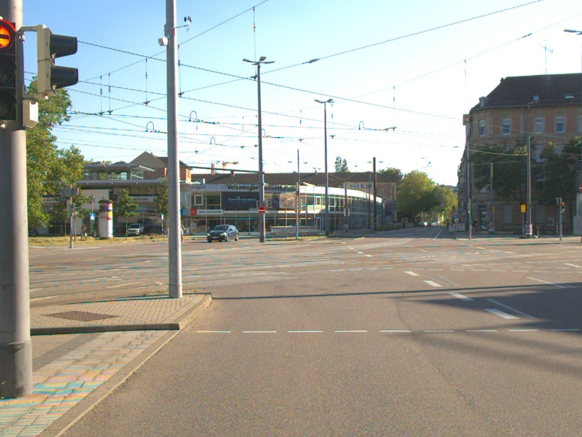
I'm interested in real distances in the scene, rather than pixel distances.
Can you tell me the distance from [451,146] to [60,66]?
119 feet

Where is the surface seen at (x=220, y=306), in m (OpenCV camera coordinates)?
(-1.34, 1.59, 13.22)

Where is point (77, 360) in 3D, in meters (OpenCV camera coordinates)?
(-2.43, 1.53, 7.91)

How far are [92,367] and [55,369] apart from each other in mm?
383

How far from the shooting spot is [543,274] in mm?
21812

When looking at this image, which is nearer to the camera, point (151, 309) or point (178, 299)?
point (151, 309)

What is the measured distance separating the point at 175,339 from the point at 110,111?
17.6 metres

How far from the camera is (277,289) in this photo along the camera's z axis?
662 inches

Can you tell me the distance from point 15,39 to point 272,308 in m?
8.08

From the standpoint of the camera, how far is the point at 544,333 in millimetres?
10489

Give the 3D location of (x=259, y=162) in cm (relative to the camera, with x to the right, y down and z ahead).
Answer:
(-253, -423, 5500)

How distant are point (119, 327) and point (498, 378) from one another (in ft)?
17.9

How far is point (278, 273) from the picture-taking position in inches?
857

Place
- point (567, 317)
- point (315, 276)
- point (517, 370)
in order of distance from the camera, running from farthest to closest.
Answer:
point (315, 276) > point (567, 317) > point (517, 370)

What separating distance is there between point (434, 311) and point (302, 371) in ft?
19.9

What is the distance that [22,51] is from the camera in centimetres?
607

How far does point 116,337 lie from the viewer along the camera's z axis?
31.4 feet

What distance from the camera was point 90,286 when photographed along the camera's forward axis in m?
17.6

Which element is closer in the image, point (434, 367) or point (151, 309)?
point (434, 367)

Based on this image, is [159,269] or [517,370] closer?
[517,370]

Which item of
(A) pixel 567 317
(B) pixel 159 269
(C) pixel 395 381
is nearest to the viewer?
(C) pixel 395 381

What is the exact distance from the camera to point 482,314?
12.6 m

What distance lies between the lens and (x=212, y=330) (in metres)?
10.4
